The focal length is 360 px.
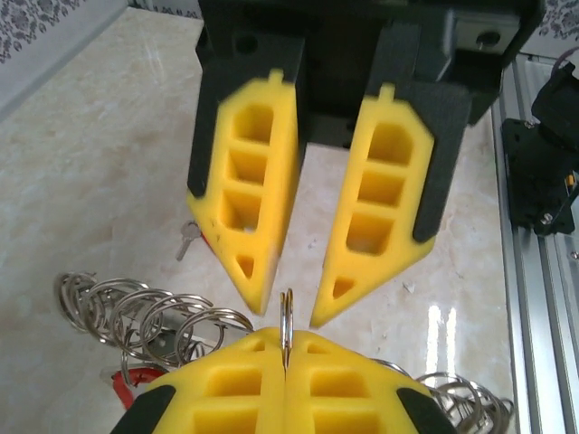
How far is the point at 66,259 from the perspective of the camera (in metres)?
0.394

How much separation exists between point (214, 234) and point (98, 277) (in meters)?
0.344

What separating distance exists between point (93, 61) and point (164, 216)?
377mm

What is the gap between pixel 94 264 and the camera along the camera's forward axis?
1.280 feet

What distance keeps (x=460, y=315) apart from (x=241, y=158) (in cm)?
35.2

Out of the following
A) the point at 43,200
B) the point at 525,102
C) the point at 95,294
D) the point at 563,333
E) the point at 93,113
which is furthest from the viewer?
the point at 525,102

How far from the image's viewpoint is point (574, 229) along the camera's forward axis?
426 mm

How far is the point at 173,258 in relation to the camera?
1.306 feet

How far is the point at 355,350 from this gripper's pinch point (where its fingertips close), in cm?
27.7

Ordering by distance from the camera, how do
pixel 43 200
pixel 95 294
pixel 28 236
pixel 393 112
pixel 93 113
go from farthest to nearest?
pixel 93 113, pixel 43 200, pixel 28 236, pixel 95 294, pixel 393 112

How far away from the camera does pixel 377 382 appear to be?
0.066 metres

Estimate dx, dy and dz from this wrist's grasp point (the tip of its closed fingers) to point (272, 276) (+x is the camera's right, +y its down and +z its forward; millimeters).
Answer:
(-4, -17, 15)

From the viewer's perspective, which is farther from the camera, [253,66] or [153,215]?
[153,215]

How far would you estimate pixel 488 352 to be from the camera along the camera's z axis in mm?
346

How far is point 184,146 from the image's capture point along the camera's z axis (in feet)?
1.632

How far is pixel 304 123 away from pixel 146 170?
1.294 ft

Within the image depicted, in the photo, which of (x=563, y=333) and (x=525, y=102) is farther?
(x=525, y=102)

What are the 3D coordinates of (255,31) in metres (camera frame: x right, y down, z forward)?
(-0.008, -0.054, 0.100)

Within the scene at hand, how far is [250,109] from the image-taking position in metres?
0.097

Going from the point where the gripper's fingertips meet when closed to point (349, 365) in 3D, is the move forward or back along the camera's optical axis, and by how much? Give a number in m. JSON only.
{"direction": "back", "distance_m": 0.021}

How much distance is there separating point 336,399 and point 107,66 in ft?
2.269

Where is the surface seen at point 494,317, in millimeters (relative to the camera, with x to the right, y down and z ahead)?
(220, 102, 367)

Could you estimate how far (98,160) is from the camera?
0.479 meters

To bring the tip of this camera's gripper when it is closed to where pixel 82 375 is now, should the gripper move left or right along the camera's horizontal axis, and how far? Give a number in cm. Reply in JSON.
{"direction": "left", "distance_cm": 18.7}

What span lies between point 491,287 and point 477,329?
55 millimetres

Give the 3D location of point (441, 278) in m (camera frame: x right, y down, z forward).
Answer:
(0.175, 0.064, 0.392)
